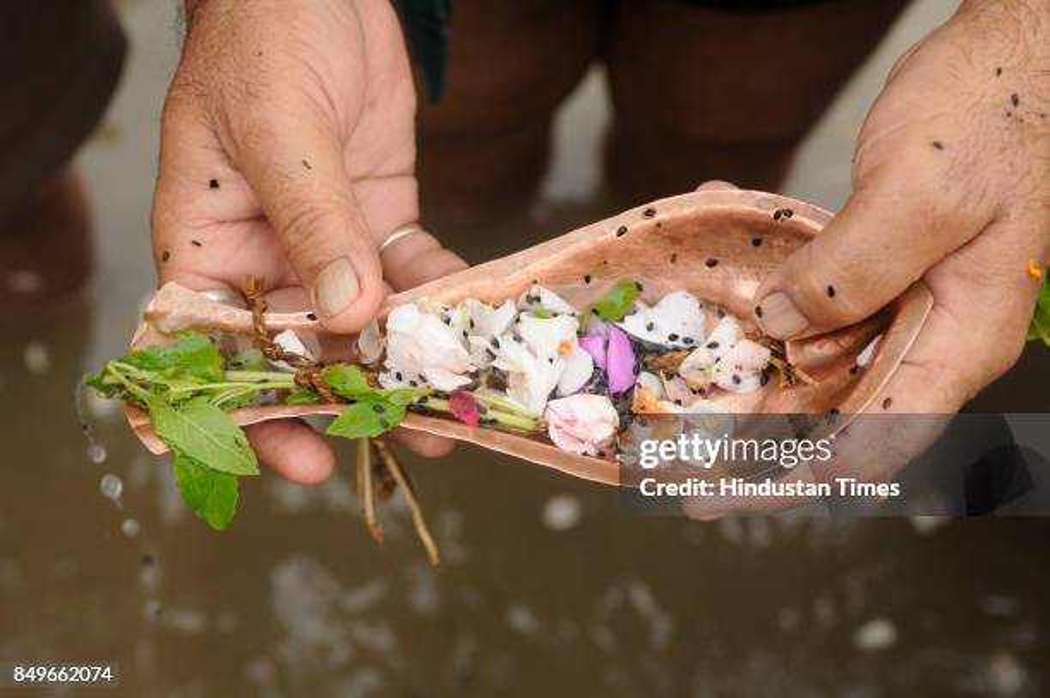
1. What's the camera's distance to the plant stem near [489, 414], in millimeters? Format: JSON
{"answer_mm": 434}
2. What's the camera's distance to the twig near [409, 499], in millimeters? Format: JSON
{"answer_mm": 485}
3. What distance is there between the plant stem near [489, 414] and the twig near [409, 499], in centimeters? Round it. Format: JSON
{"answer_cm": 7}
